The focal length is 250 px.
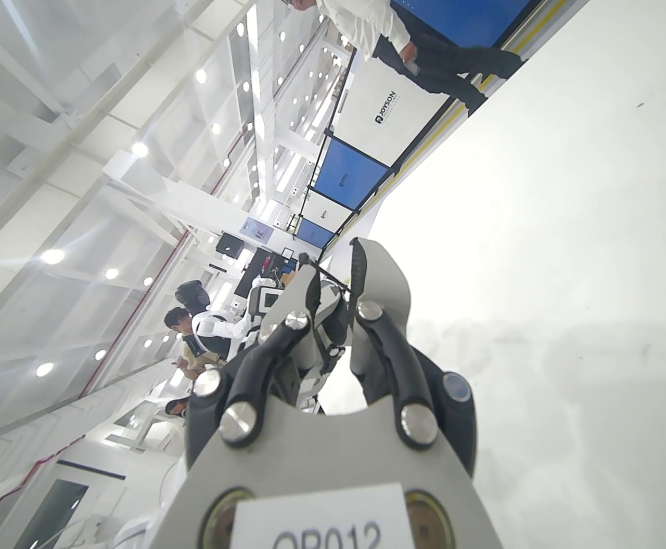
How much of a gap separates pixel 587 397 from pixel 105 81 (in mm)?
4656

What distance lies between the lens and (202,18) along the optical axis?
10.695 ft

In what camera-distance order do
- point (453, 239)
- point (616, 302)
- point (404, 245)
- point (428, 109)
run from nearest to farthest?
point (616, 302), point (453, 239), point (404, 245), point (428, 109)

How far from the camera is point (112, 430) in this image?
15.645 ft

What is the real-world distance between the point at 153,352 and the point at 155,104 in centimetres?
553.5

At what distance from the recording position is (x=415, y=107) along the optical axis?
2.379 metres

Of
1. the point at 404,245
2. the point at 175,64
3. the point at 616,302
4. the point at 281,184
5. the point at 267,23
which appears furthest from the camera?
the point at 281,184

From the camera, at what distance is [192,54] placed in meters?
3.212

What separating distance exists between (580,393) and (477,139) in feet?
1.193

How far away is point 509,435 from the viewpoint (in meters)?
0.154

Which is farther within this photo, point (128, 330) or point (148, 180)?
point (128, 330)

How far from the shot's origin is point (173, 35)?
325.6 centimetres

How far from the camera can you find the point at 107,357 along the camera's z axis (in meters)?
4.706

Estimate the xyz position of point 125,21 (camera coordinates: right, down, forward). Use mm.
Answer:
(-2511, -2825, 2697)

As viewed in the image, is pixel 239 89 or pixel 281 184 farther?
pixel 281 184

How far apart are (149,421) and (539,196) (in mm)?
7478

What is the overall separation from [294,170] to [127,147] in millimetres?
3427

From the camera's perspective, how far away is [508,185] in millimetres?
261

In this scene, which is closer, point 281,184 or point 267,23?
point 267,23

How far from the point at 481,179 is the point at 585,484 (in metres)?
0.304

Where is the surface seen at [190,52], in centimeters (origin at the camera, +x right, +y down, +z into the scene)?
(-204.7, -290.5, 321.0)

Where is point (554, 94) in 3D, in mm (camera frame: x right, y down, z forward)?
(237, -182, 256)

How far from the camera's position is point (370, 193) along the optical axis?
3.744 metres
